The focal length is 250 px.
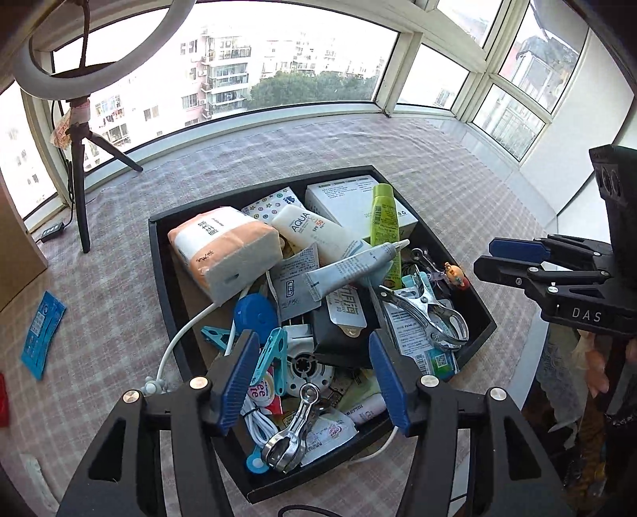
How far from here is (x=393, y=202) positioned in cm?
29.2

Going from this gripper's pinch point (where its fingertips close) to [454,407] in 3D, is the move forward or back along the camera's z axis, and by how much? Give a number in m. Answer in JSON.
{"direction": "back", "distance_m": 0.071}

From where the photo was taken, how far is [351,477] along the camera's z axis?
0.603ft

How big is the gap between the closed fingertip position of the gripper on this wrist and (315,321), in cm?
7.8

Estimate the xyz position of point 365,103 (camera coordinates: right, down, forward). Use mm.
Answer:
(164, -538, 646)

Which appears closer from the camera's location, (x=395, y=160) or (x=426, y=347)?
(x=426, y=347)

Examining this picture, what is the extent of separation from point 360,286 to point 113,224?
373 mm

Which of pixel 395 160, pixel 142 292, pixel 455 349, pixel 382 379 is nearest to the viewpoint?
pixel 382 379

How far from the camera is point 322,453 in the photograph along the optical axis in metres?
0.166

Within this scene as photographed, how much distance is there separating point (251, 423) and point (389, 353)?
0.151 metres

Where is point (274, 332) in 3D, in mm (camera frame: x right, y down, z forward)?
(-33, 51, 193)

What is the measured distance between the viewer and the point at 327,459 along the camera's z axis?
157mm

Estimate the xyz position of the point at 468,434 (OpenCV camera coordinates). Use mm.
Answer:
(203, 217, 219)

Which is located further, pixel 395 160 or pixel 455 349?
pixel 395 160

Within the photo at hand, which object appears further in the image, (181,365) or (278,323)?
(278,323)

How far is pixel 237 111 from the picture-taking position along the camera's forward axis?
44.7 centimetres

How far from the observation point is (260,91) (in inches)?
17.20

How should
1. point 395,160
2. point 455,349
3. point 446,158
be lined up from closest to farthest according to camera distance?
point 455,349 → point 395,160 → point 446,158

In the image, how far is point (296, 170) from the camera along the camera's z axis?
40.7 centimetres

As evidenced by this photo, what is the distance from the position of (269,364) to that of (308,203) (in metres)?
0.236

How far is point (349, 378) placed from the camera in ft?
0.745

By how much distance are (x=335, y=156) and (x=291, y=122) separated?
16.8 cm

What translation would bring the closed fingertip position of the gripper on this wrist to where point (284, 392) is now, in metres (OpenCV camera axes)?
(-0.026, 0.069, 0.057)

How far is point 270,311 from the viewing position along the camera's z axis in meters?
0.231

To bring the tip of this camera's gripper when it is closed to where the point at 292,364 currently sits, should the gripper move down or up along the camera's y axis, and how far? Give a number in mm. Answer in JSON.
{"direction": "down", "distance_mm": 46}

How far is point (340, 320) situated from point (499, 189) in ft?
2.543

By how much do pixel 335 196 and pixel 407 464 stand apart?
35.5 centimetres
